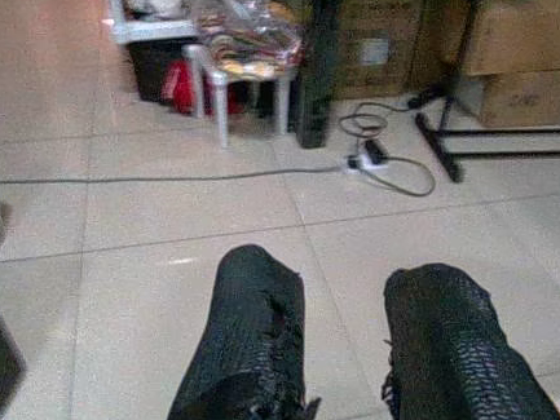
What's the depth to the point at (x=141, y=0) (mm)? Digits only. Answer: 1662
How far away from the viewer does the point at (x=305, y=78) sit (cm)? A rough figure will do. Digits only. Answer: 148
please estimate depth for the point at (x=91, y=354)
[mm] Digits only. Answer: 1014
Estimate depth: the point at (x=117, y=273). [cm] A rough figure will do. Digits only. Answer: 118
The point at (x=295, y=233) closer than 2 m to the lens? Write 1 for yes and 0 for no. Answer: 1
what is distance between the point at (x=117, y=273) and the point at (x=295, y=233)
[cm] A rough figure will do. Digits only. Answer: 42
